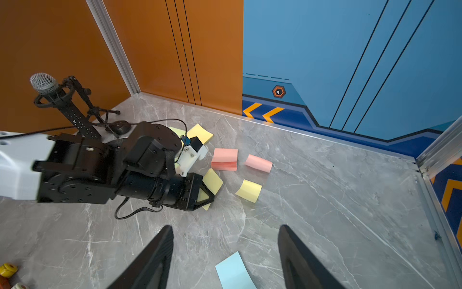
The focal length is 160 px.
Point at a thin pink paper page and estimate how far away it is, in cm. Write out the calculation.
Pixel: (257, 163)
Edges: (247, 159), (271, 168)
Apparent size = sqrt((271 - 247)^2 + (168 - 159)^2) = 26 px
Real size: about 7.4 cm
Depth = focal length * real size / apparent size = 160 * 7.4 / 26 = 45.5 cm
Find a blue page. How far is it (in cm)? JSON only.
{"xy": [234, 278], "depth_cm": 30.4}
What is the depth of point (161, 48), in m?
0.659
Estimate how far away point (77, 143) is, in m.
0.225
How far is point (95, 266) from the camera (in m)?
0.337
